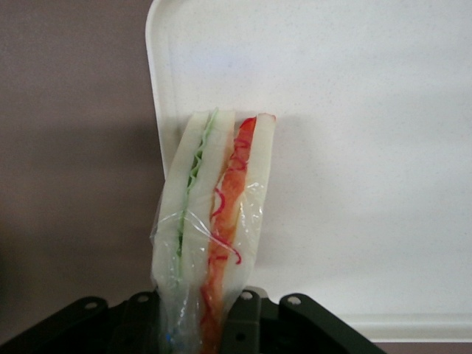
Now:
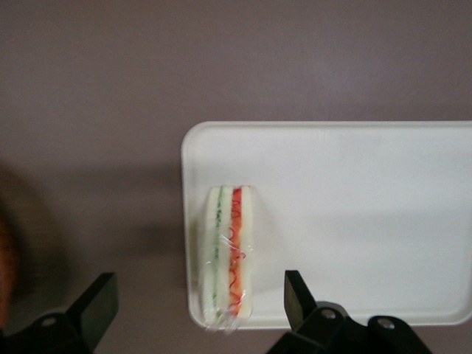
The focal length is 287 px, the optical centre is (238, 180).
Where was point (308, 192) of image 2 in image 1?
[385, 118]
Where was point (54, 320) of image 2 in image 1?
on the gripper
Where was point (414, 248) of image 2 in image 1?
out of view
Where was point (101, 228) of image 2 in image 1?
[37, 193]
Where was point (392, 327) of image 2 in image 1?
on the gripper
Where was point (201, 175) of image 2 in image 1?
[188, 94]
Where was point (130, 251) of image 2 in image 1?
[87, 226]
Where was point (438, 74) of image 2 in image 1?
out of view
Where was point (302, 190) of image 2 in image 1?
[374, 114]
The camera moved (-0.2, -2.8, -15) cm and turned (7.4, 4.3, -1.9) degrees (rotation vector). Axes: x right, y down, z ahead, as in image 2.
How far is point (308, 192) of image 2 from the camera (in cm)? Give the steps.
Same point in image 1: (385, 118)
Lens distortion: small
With the camera's turn undone = (385, 118) rotated by (-7.4, -4.3, 1.9) degrees = (358, 162)
Parallax in x = 358 - 308 = 50 px
Pixels from centre = 358 - 238 = 120 px
Depth = (focal length · move right - pixels from centre · move ahead) / parallax = (287 · (-0.2) - 120 · (-15)) / 50 = (-57.4 - (-1800)) / 50 = 1742.6 / 50 = 34.9 cm
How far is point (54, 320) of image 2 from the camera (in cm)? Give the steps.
Same point in image 1: it moves with the camera, so can't triangulate
Depth ≈ 10.0 cm
